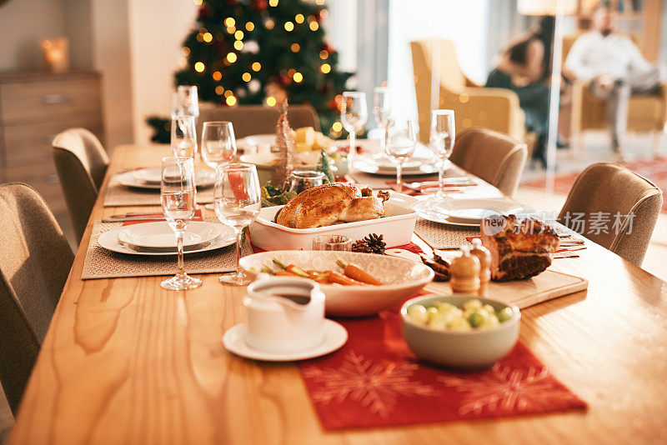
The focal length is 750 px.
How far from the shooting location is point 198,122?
3.04 m

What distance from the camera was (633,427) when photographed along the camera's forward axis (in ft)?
2.59

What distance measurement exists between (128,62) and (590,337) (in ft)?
15.4

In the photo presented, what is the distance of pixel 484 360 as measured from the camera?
90 cm

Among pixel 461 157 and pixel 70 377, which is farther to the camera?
pixel 461 157

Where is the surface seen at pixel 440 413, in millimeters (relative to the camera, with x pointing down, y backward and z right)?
(209, -815, 117)

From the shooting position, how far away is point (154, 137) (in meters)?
4.85

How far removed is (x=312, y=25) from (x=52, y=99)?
68.6 inches

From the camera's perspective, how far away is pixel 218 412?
823mm

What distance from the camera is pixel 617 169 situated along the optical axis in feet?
6.07

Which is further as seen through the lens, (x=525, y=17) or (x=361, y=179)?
(x=525, y=17)

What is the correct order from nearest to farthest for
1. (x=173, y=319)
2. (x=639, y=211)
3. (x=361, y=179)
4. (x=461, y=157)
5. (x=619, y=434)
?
(x=619, y=434)
(x=173, y=319)
(x=639, y=211)
(x=361, y=179)
(x=461, y=157)

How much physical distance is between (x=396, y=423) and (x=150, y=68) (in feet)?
15.9

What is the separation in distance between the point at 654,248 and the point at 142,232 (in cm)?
349

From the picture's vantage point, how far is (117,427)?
791 mm

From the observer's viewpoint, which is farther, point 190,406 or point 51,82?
point 51,82

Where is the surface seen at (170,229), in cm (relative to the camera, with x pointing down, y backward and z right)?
(1, -158, -34)

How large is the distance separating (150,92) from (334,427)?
483 cm

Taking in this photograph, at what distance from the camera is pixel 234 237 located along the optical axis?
150 cm

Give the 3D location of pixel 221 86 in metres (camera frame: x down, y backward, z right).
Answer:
(-0.86, -4.73, -0.71)

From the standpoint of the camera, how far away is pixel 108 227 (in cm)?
167

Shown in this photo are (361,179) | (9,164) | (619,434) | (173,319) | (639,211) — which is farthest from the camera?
(9,164)

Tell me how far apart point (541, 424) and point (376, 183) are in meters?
1.41
